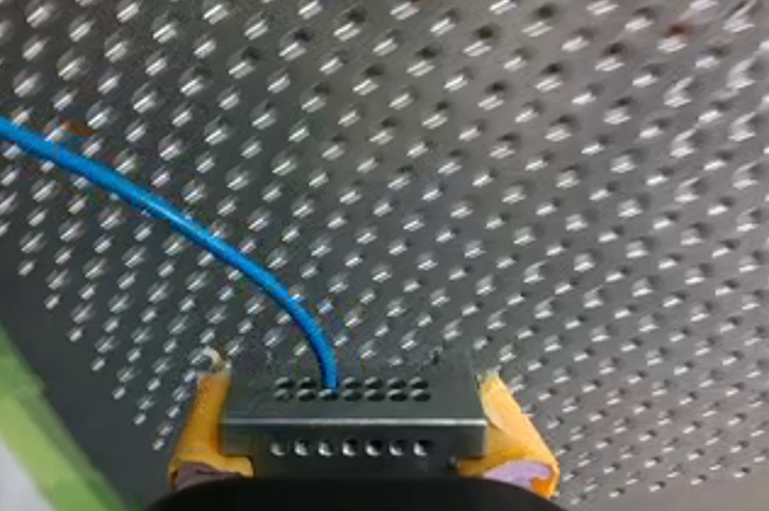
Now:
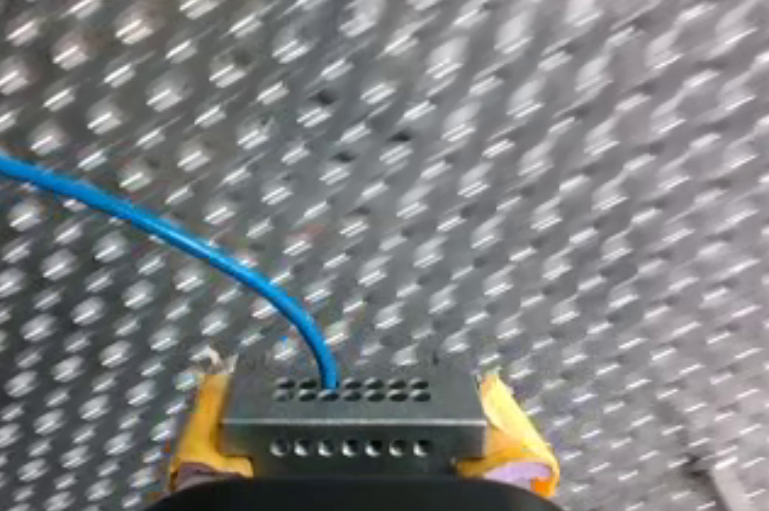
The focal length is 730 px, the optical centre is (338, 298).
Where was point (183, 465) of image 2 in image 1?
on the gripper
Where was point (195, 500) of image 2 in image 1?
on the gripper
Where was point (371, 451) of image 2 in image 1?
moved
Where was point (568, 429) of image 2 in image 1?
out of view
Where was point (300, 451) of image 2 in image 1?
moved
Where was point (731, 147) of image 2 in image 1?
out of view
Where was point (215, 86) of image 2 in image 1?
out of view
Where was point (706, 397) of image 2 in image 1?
out of view
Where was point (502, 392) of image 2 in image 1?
on the gripper
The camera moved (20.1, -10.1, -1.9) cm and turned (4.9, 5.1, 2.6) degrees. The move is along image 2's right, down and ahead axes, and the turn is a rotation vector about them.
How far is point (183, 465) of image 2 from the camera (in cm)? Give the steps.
Same point in image 1: it moves with the camera, so can't triangulate
Depth by eye: about 11.2 cm
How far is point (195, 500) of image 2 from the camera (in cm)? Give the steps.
Same point in image 1: it moves with the camera, so can't triangulate
Depth by eye: about 8.3 cm
